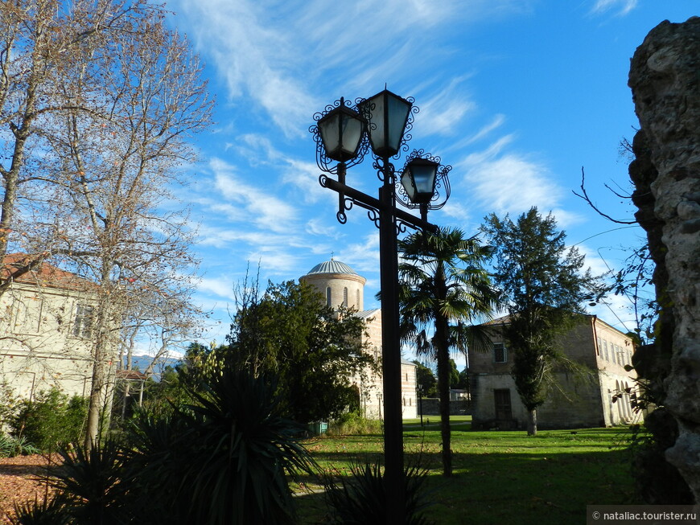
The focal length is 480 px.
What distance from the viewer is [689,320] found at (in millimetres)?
3088

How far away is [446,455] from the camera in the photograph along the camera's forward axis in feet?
36.2

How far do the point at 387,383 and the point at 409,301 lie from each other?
9.06 m

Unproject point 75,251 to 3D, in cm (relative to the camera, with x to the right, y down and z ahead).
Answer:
(-689, -28, 1205)

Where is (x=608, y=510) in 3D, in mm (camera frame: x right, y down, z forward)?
(3159, 3037, 5871)

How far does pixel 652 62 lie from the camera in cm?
409

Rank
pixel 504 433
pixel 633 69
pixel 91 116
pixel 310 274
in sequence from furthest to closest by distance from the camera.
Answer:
pixel 310 274
pixel 504 433
pixel 91 116
pixel 633 69

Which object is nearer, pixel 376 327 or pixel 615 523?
pixel 615 523

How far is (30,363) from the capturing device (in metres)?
12.4

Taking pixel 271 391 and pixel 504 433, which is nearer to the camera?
pixel 271 391

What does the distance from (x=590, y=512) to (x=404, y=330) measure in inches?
280

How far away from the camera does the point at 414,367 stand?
2280 inches

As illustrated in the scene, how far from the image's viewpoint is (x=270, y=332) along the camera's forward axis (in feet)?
68.8

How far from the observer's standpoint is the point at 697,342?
9.61 ft

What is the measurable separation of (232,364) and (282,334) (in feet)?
51.1

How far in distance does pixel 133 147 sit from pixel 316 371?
486 inches

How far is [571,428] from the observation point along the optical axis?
98.6 ft

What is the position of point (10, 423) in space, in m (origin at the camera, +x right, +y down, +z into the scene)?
(-11.54, 5.48, 16.36)

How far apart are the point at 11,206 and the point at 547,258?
24.0m

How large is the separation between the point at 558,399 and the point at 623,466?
21.4 meters

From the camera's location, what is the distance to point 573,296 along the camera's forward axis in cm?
2580

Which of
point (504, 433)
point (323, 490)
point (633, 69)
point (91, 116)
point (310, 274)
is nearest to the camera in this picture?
point (633, 69)
